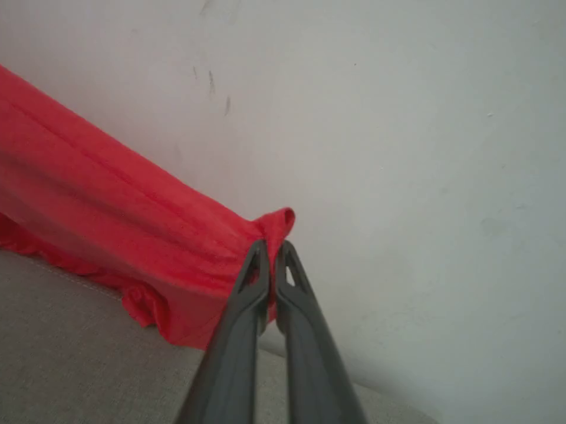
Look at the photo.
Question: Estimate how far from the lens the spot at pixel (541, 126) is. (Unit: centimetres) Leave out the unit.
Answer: 21.7

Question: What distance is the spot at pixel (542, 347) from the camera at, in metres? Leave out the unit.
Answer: 0.360

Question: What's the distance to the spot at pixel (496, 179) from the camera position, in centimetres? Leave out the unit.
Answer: 24.8

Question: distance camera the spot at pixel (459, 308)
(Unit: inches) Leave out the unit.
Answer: 13.6

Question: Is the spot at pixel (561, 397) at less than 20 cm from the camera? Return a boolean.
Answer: False

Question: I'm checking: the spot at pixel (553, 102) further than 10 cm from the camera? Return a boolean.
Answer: True

